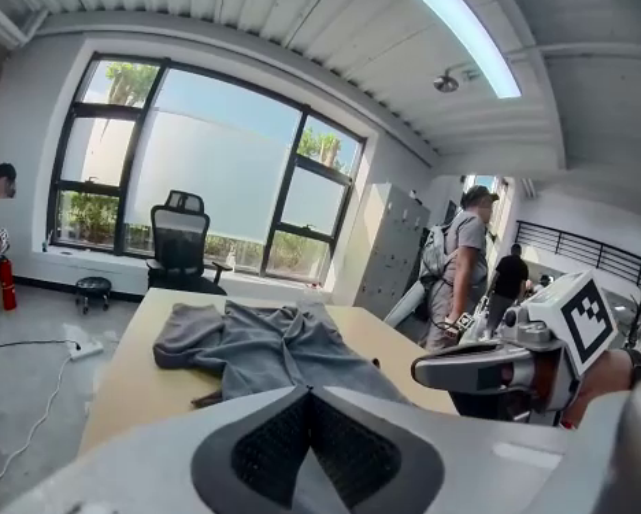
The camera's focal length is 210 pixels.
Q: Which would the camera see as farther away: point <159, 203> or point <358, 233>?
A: point <358, 233>
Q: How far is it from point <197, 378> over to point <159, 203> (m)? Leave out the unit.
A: 2.16
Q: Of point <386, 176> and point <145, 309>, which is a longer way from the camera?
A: point <386, 176>
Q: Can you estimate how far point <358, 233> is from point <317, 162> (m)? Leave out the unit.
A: 0.99
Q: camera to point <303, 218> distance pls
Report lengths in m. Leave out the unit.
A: 2.55
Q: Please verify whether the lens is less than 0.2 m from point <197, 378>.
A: no
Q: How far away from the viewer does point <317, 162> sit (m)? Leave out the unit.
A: 2.43
